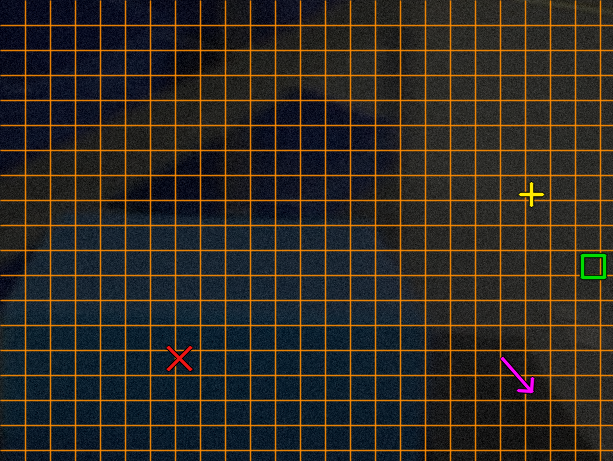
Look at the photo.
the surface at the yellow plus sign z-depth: 291.1 cm
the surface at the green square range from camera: 259.4 cm
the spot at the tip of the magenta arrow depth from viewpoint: 11.1 cm
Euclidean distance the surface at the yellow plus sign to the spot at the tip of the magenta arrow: 285.1 cm
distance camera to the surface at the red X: 9.3 cm
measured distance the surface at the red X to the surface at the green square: 257.8 cm
